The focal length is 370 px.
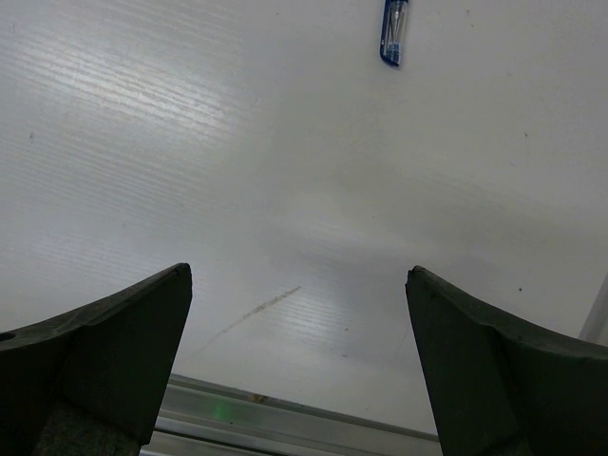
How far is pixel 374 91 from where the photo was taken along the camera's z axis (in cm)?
23.3

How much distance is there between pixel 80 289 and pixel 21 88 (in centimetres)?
13.0

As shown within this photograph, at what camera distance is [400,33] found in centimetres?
22.4

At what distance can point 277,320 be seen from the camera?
0.260m

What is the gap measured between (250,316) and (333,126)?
140 millimetres

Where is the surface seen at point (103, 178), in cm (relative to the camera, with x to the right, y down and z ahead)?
(-13.4, -3.0, 23.6)

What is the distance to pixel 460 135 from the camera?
0.240 metres

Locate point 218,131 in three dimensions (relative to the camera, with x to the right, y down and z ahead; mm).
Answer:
(-59, -59, 234)

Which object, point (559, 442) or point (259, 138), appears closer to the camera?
point (559, 442)

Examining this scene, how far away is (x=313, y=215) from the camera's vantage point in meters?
0.246

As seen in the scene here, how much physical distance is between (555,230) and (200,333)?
256 millimetres

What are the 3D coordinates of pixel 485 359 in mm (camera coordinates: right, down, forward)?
(38, 29, 81)

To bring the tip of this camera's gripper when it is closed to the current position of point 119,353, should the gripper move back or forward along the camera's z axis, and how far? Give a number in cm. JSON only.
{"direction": "back", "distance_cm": 5.4}

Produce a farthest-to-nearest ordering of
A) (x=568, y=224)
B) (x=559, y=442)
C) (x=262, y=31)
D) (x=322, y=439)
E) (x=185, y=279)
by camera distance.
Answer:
1. (x=322, y=439)
2. (x=568, y=224)
3. (x=262, y=31)
4. (x=185, y=279)
5. (x=559, y=442)

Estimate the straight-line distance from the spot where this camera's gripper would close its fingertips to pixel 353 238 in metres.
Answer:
0.107

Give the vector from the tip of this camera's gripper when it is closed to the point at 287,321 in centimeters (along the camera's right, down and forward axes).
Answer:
(-1.2, 4.8, 11.1)

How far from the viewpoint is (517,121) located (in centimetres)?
24.0

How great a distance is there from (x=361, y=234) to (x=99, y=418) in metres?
0.187

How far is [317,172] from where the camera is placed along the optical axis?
24.1 cm

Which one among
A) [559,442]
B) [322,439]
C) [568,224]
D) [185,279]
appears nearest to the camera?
[559,442]

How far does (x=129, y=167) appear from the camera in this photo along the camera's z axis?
0.773 feet

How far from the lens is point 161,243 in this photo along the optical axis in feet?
0.807

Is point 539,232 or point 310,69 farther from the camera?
point 539,232

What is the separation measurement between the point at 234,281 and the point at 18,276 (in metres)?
0.144

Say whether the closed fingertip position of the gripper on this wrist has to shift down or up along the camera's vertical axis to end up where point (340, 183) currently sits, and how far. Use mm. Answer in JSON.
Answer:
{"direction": "up", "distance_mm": 46}

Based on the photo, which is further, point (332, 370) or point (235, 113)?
point (332, 370)

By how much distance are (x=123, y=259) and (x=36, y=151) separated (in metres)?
0.085
